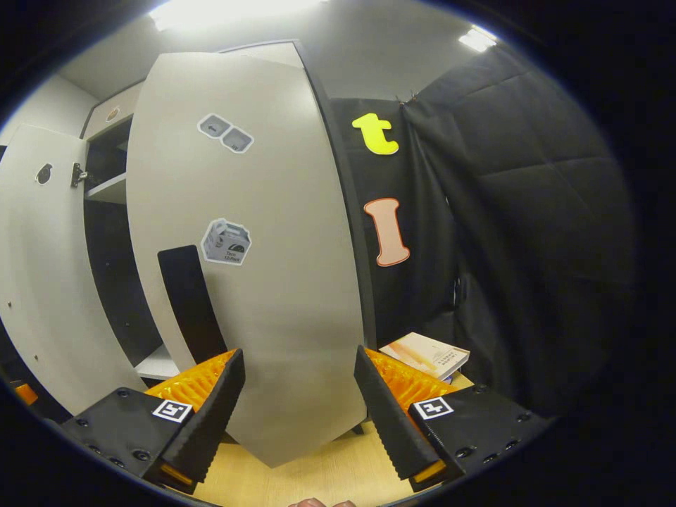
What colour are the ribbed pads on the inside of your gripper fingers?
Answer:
The ribbed pads are orange.
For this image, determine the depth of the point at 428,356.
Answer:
599 mm.
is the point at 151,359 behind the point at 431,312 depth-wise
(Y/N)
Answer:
N.
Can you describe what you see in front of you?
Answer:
I see a pale cabinet with an open door on the left, stickers on its front, black fabric with letter cut-outs to the right, and my two gripper fingers over a light wood-look floor.
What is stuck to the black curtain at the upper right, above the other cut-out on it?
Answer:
It is a cut-out of the lowercase letter t.
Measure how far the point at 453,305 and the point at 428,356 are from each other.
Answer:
448 mm.
